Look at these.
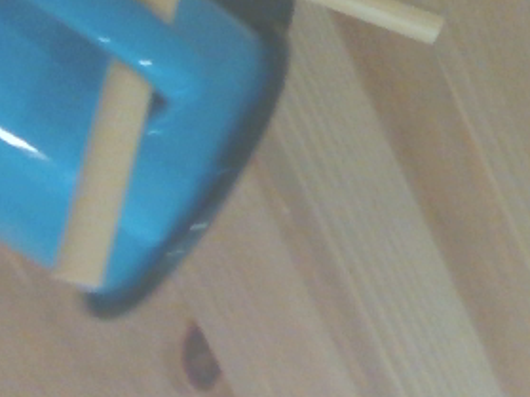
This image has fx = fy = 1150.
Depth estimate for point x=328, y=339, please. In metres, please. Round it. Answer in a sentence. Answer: Relative to the camera, point x=328, y=339 sits at a depth of 0.47 meters.
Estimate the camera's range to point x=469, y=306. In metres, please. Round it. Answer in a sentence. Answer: Point x=469, y=306 has a depth from the camera of 0.49 meters.
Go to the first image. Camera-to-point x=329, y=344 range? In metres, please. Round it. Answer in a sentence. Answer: The camera sees point x=329, y=344 at a depth of 0.47 meters.
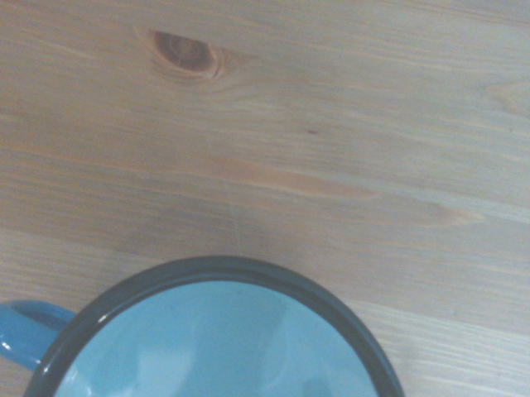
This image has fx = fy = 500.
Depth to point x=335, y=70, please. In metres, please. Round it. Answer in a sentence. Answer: Seen from the camera, point x=335, y=70 lies at a depth of 0.22 meters.
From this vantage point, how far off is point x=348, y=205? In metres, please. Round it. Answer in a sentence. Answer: In this image, the depth of point x=348, y=205 is roughly 0.21 meters.
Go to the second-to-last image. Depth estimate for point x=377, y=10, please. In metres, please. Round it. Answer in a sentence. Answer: The z-distance from the camera to point x=377, y=10 is 0.32 meters.
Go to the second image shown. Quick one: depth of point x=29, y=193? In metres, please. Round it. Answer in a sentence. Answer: The range from the camera to point x=29, y=193 is 0.20 meters.
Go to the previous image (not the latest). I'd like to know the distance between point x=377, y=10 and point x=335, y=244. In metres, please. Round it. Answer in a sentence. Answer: The real-world distance between point x=377, y=10 and point x=335, y=244 is approximately 0.17 meters.
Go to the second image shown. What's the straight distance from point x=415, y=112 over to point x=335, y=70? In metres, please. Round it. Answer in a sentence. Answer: A straight line from point x=415, y=112 to point x=335, y=70 would be 0.04 meters long.
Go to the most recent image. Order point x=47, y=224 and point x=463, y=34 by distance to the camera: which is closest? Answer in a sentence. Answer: Looking at point x=47, y=224 and point x=463, y=34, what sits nearer the lens is point x=47, y=224.
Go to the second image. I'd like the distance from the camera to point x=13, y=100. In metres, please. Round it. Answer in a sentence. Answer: From where the picture was taken, point x=13, y=100 is about 0.20 meters away.
